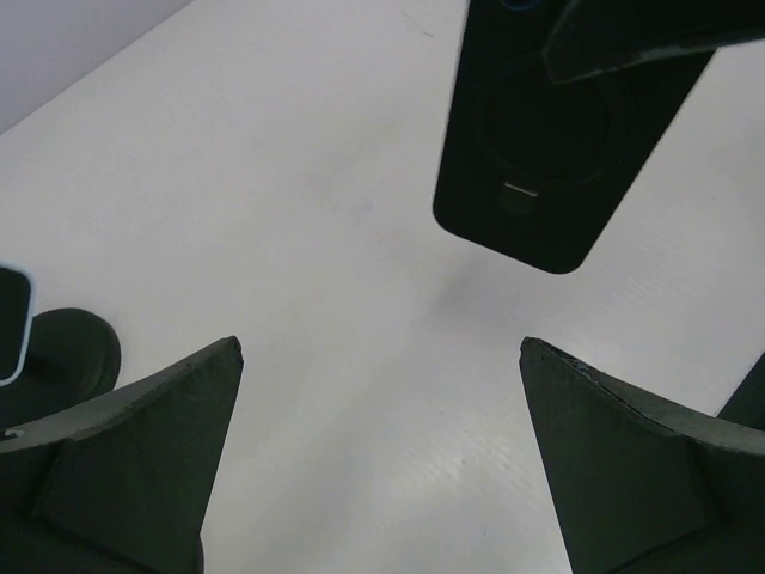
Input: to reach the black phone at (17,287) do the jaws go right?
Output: no
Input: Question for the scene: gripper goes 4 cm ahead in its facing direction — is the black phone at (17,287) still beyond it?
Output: yes
